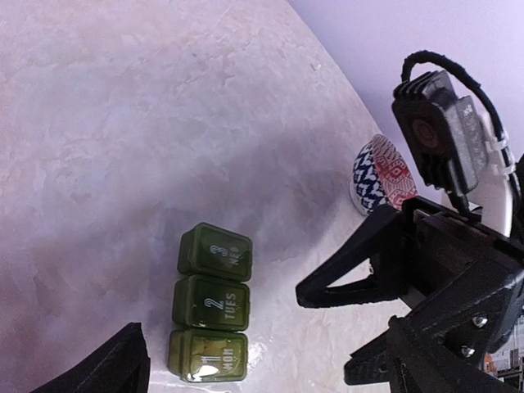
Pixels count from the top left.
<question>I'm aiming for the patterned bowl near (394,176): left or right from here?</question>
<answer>right</answer>
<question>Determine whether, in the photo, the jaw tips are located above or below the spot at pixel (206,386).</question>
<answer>above</answer>
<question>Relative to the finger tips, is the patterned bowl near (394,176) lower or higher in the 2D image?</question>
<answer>higher</answer>
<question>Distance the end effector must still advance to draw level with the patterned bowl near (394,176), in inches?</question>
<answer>roughly 10.5 in</answer>
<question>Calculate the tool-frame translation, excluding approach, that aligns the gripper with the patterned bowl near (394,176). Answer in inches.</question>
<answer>right by 6.8 in and down by 1.8 in</answer>
